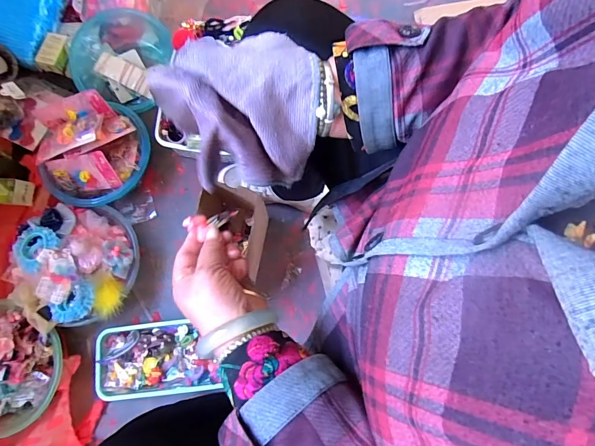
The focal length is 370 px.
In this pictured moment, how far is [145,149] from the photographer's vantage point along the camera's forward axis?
2.649 feet

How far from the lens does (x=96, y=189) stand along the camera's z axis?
0.750m

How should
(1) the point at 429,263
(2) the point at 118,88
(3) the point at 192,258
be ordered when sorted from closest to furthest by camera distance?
(1) the point at 429,263, (3) the point at 192,258, (2) the point at 118,88

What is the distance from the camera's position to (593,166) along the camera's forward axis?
124mm

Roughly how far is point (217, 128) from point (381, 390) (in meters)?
0.236

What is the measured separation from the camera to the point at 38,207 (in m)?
0.809

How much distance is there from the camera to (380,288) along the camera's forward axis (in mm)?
223

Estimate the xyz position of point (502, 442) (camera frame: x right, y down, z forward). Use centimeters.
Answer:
(7.1, 7.6, 13.0)

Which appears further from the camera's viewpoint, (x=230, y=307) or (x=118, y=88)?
(x=118, y=88)

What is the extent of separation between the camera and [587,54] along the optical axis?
0.184 metres

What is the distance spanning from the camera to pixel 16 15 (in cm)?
86.2

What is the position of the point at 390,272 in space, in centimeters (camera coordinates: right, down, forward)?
(5.4, 2.9, 21.8)

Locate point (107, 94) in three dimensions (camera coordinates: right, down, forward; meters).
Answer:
(-0.450, -0.304, 0.886)

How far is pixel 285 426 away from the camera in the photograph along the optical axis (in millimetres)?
263

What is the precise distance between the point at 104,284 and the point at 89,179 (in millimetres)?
212

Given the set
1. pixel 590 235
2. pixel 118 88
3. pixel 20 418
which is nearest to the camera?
pixel 590 235

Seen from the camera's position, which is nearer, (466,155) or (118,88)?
(466,155)

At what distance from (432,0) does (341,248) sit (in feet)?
2.826

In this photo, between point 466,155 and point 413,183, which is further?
point 413,183

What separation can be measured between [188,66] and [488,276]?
10.57 inches

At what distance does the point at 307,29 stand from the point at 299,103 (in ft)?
0.400

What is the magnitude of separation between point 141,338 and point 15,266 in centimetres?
26.6

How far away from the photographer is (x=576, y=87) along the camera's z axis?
0.163 metres
